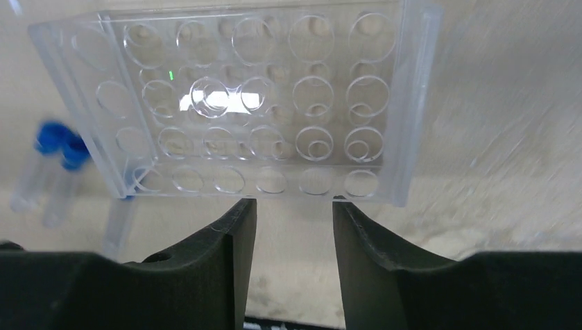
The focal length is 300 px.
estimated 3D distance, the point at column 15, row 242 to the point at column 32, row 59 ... 17.0 cm
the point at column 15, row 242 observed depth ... 23.8 cm
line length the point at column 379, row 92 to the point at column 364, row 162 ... 3.8 cm
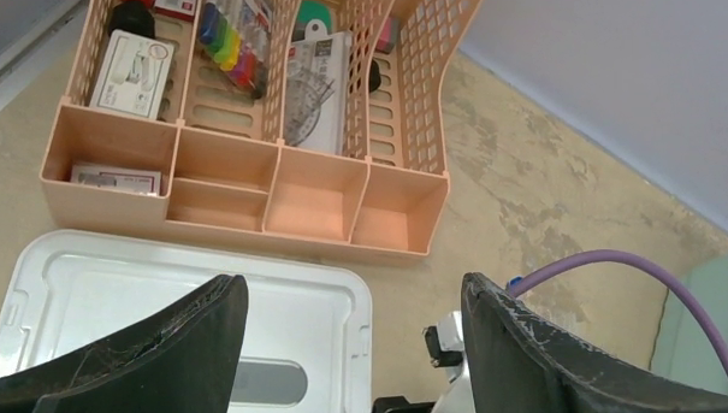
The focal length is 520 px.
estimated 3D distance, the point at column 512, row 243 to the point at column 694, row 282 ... 24.8 cm
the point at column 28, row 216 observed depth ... 42.0 cm
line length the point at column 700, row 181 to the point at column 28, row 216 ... 84.3 cm
